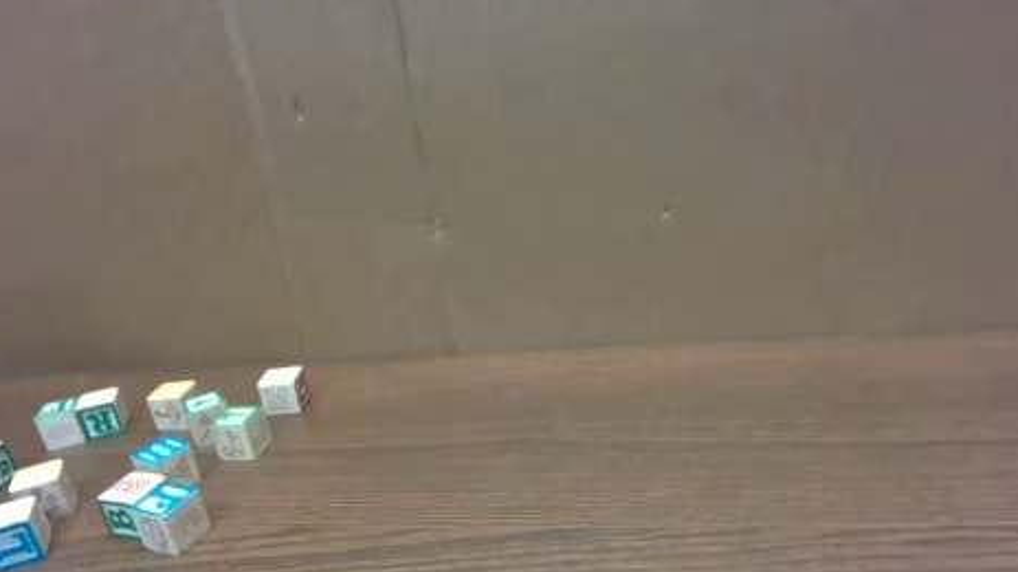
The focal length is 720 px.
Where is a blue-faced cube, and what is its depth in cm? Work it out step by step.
Location: (14, 526)
Opposite edges: (4, 505), (23, 566)
Size in the image = √((23 - 4)² + (566 - 505)²) = 64 px
True size ≈ 4.0 cm
Depth = focal length × true size / size in the image = 720 × 4.0 / 64 = 45.0 cm
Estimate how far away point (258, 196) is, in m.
0.62
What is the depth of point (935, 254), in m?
0.55
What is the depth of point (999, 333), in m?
0.56
